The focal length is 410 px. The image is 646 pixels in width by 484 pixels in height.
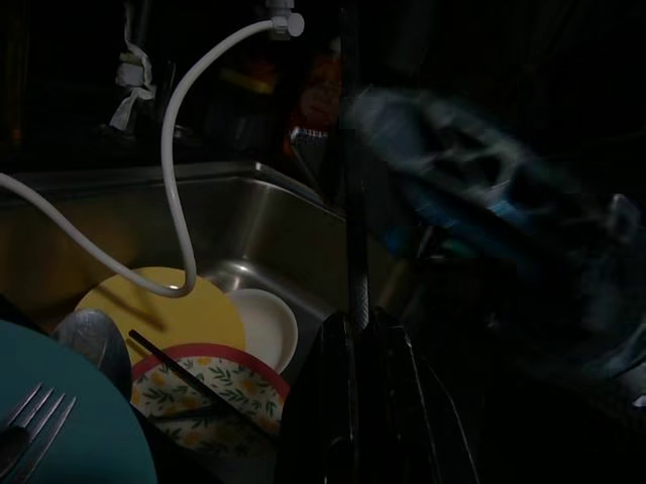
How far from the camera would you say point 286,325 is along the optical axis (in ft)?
1.86

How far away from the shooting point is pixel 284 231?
69.2 centimetres

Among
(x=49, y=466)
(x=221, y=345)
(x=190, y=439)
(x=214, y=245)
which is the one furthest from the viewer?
(x=214, y=245)

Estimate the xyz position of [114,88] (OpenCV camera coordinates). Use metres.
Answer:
(-0.263, -0.192, 0.502)

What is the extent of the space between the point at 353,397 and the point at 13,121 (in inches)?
17.55

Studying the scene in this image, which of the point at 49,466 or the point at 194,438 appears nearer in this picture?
the point at 49,466

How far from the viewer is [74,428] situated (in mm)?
167

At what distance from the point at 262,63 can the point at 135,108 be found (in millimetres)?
242

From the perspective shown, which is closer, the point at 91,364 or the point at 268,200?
the point at 91,364

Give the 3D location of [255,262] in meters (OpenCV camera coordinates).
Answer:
(-0.122, 0.035, 0.704)

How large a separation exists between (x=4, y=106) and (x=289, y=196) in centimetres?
39.6

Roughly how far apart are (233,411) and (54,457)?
298 mm

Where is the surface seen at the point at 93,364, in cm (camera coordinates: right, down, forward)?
(-11.6, 6.1, 20.1)

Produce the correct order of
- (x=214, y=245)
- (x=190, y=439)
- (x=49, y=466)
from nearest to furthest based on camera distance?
1. (x=49, y=466)
2. (x=190, y=439)
3. (x=214, y=245)

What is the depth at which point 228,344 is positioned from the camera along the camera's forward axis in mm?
529

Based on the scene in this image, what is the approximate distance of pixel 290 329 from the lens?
0.56m

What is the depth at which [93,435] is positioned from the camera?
167 mm

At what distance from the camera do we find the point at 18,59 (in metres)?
0.36

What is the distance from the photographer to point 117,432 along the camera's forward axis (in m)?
0.17

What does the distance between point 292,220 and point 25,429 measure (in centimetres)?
54.2

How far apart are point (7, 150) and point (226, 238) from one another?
0.33m

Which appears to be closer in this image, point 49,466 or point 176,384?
point 49,466

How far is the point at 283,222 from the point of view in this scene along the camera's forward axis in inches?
27.16
